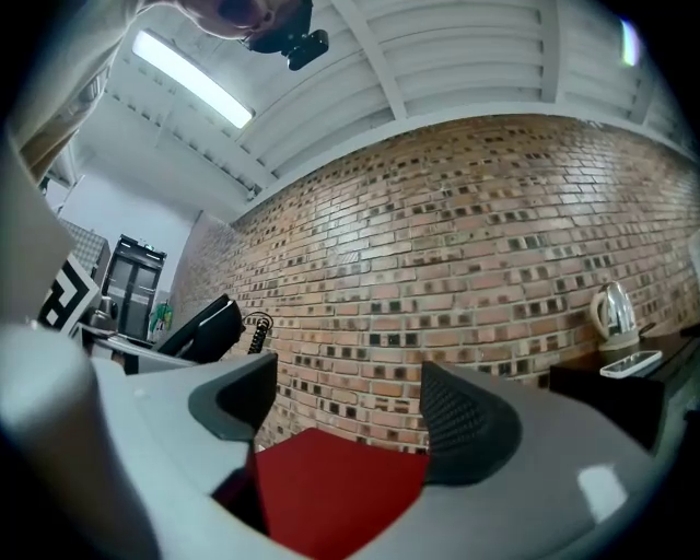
In the real scene, point (448, 391) and point (232, 391) are separated by 83 millimetres, point to point.
Judging by eye, point (448, 391) is 54 millimetres from the camera.
Of point (430, 399) and point (232, 391), the lower depth value goes to point (232, 391).
